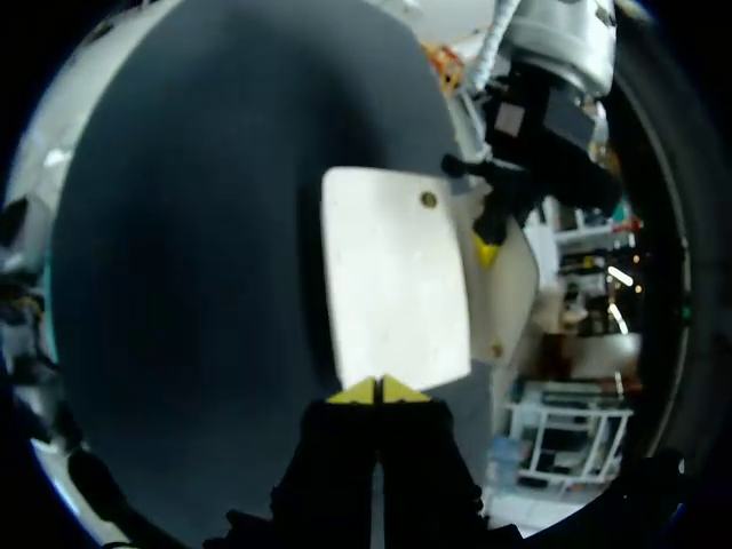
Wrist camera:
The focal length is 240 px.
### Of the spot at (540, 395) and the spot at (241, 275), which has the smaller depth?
the spot at (241, 275)

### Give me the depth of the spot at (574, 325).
3.02 meters

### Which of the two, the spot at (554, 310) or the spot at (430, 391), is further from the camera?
the spot at (554, 310)

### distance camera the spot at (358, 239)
0.20 meters

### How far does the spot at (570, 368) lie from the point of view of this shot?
2.94 meters

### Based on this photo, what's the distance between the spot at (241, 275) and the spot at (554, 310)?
4.29 meters

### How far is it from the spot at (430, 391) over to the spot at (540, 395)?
3.17 meters

